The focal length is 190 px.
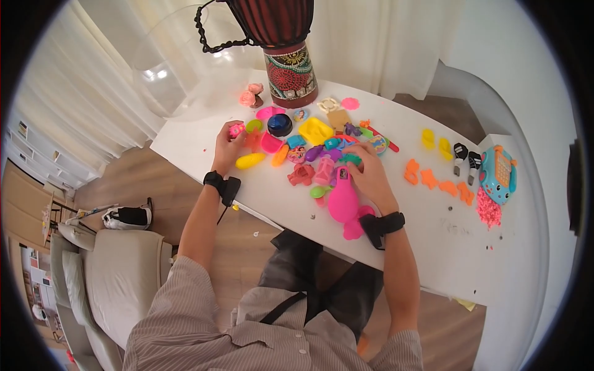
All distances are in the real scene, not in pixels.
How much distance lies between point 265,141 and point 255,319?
17.69 inches

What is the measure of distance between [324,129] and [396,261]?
1.180 feet

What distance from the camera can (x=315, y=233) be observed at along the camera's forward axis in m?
0.411

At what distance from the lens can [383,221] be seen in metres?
0.341

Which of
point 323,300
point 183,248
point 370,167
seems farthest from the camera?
point 323,300

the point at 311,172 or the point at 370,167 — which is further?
the point at 311,172

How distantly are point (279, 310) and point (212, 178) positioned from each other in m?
0.355

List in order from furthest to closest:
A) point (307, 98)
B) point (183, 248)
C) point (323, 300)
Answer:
1. point (307, 98)
2. point (323, 300)
3. point (183, 248)

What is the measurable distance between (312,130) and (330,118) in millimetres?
69

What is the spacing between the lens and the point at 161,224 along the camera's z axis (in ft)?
3.727

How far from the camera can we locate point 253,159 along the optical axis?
0.473 metres

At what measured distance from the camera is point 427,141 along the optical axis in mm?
420

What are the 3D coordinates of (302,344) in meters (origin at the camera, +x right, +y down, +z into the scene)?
(0.019, 0.283, 0.254)

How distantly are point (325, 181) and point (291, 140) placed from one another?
140 mm

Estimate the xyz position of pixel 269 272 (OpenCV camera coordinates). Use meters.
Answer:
(-0.068, 0.255, 0.526)

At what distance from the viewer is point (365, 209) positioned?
1.287ft

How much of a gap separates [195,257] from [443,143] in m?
0.670

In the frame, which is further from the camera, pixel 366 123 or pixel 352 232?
pixel 366 123

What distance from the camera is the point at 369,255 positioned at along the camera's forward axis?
0.369 metres

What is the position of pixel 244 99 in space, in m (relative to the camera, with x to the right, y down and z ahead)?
(-0.143, -0.258, 0.509)

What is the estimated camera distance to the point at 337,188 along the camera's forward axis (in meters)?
0.415

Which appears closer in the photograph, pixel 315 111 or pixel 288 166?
pixel 288 166

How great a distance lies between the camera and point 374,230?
0.351 metres
